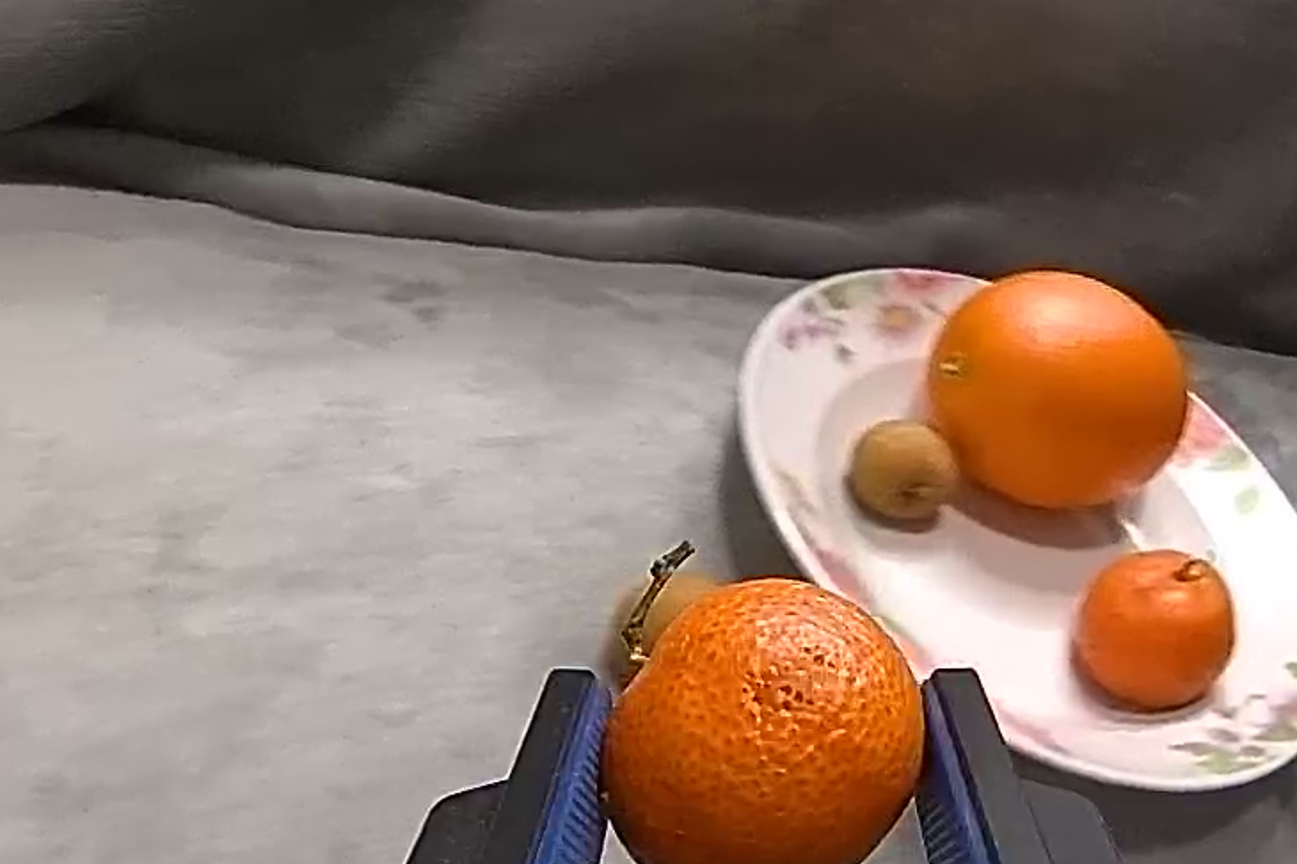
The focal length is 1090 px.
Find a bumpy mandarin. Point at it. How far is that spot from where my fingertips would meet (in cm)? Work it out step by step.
Where the fingertips would meet: at (761, 704), depth ≈ 13.1 cm
Bumpy mandarin: at (761, 740), depth ≈ 10.1 cm
Ahead = object depth − fingertip depth = 10.1 − 13.1 = -3.0 cm
Right of the fingertips ≈ 0.0 cm
Down from the fingertips ≈ -0.4 cm
Straight-line distance = √(ahead² + right² + down²) = √((-3.0)² + 0.0² + (-0.4)²) = 3.0 cm
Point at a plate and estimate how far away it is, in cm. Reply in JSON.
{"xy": [789, 411], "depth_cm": 27.3}
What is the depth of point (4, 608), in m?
0.18
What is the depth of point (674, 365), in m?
0.30
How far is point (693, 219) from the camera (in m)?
0.35
